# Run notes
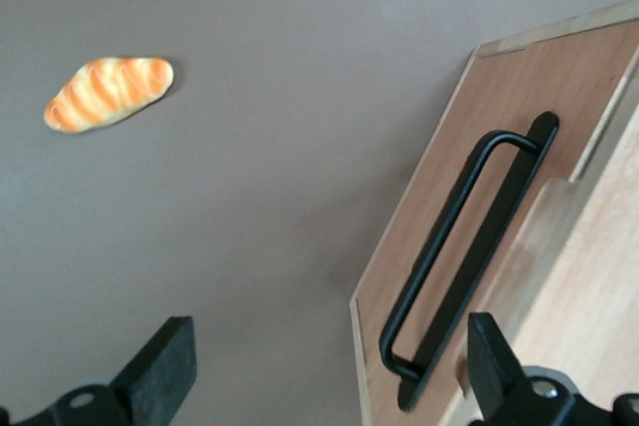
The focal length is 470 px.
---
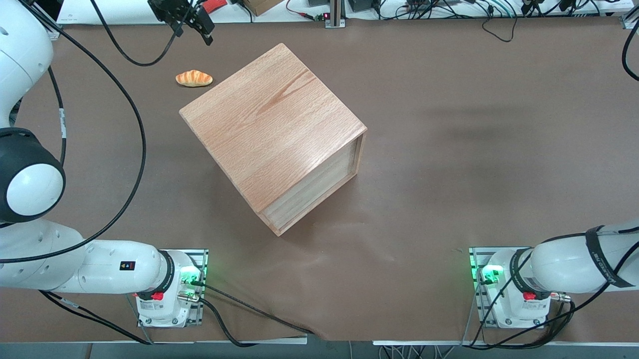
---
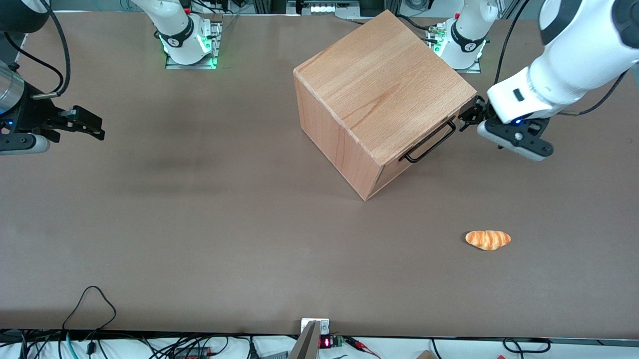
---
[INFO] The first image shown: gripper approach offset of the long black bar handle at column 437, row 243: 11 cm
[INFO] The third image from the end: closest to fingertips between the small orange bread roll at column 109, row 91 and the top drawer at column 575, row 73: the top drawer
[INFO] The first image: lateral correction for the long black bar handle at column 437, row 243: 6 cm to the right
